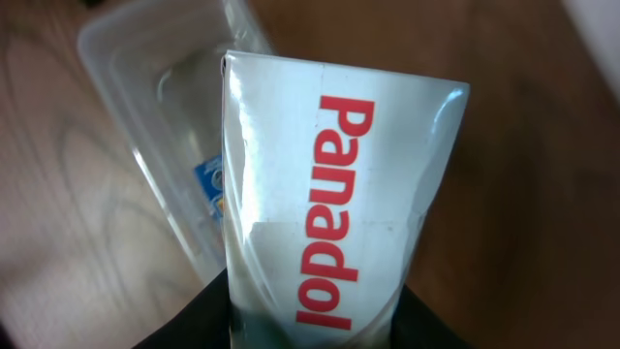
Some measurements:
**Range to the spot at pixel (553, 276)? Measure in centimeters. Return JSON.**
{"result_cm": 37.5}

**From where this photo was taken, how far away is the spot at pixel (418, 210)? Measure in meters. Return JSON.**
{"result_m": 0.061}

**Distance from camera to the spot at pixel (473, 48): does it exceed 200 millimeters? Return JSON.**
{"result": true}

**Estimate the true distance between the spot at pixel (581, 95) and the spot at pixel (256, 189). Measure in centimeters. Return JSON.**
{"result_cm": 47.7}

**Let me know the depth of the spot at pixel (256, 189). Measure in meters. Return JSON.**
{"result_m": 0.064}

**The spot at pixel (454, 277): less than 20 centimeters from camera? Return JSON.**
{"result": false}

